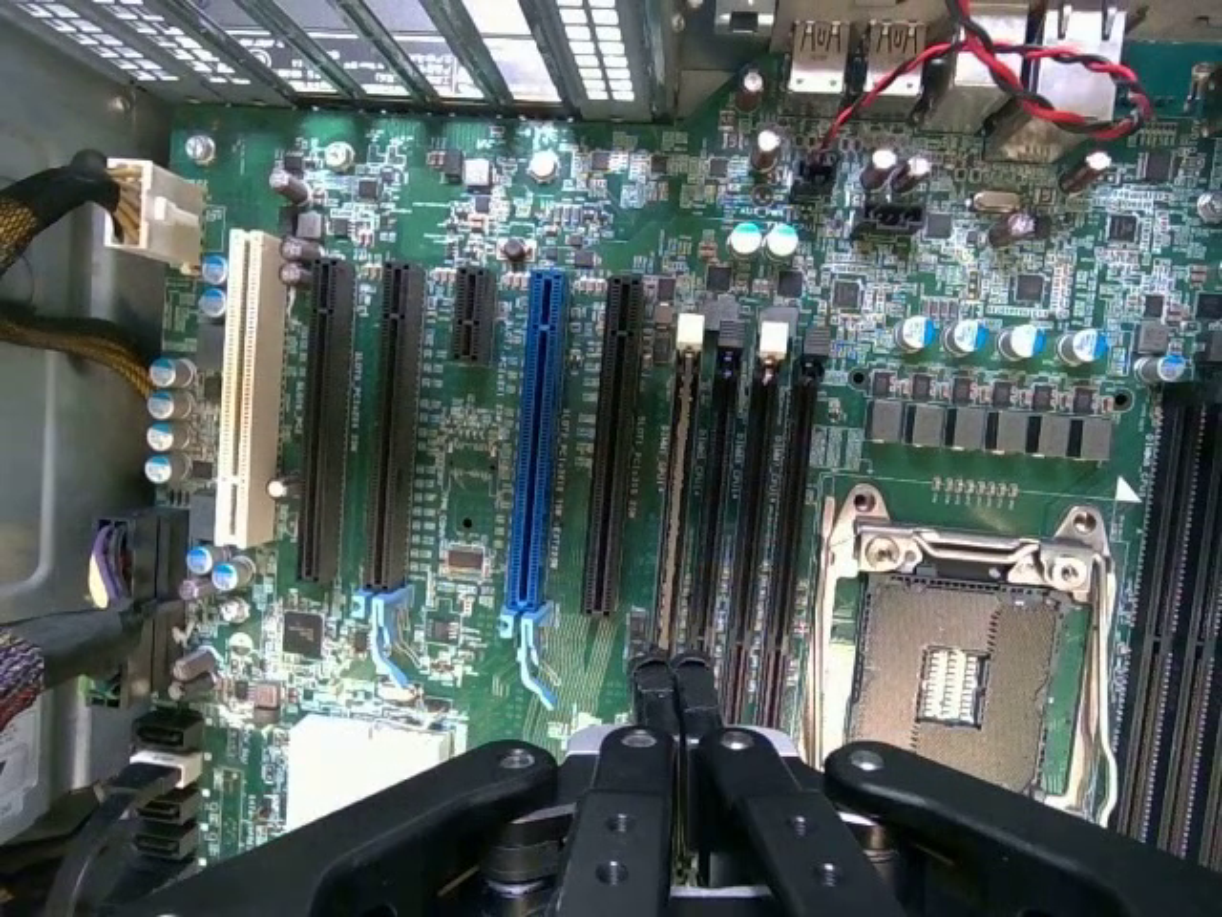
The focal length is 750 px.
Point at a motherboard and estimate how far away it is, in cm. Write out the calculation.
Pixel: (527, 405)
Edge pixels: (151, 475), (1160, 430)
Size in pixels = √((1160 − 151)² + (475 − 430)²) = 1010 px
Actual size ≈ 27.3 cm
Depth = focal length × actual size / size in pixels = 750 × 27.3 / 1010 = 20.3 cm
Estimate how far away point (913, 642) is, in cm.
19.9
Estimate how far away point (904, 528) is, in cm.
19.6
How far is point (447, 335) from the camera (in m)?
0.210
